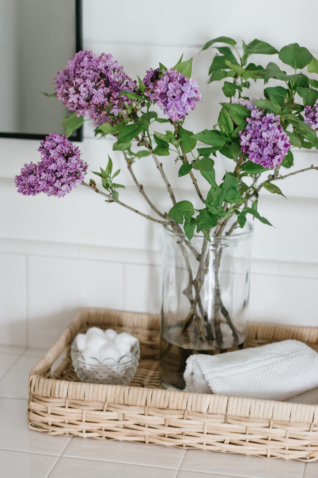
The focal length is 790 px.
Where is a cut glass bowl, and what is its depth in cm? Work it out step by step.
Position in the image: (105, 366)
Edges: (73, 366), (136, 366)
Size in pixels = 136 - 73 = 63 px
Physical size: about 9.7 cm
Distance from the camera = focal length * physical size / size in pixels = 790 * 9.7 / 63 = 121.6 cm
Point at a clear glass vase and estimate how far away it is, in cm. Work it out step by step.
Position in the image: (202, 297)
Edges: (175, 387), (228, 225)
Size in pixels = sqrt((228 - 175)^2 + (387 - 225)^2) = 170 px
Physical size: about 26.3 cm
Distance from the camera = focal length * physical size / size in pixels = 790 * 26.3 / 170 = 122.2 cm
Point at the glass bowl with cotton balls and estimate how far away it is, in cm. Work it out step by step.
Position in the image: (105, 356)
Edges: (70, 353), (138, 358)
Size in pixels = sqrt((138 - 70)^2 + (358 - 353)^2) = 68 px
Physical size: about 10.5 cm
Distance from the camera = focal length * physical size / size in pixels = 790 * 10.5 / 68 = 122.0 cm
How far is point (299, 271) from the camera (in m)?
1.327
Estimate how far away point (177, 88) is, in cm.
98.0
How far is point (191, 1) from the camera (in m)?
1.242
